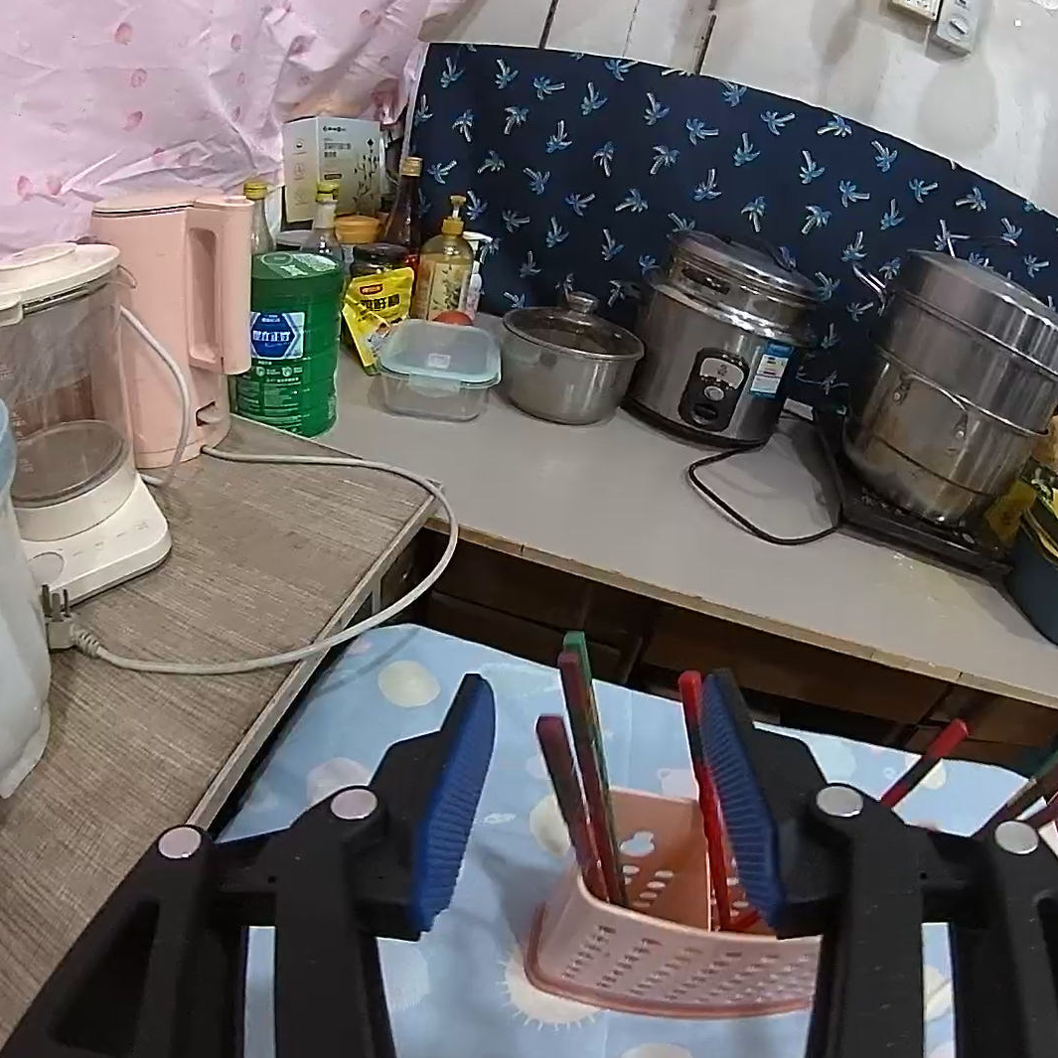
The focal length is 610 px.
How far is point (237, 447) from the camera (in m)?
0.516
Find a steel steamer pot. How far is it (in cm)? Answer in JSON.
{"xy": [971, 368], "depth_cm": 60.1}
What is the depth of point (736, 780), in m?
0.091
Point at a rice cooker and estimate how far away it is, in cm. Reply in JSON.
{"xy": [722, 323], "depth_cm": 72.2}
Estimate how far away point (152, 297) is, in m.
0.373
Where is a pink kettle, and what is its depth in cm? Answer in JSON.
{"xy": [182, 242], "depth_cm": 37.0}
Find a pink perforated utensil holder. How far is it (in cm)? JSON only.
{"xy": [656, 960], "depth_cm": 22.0}
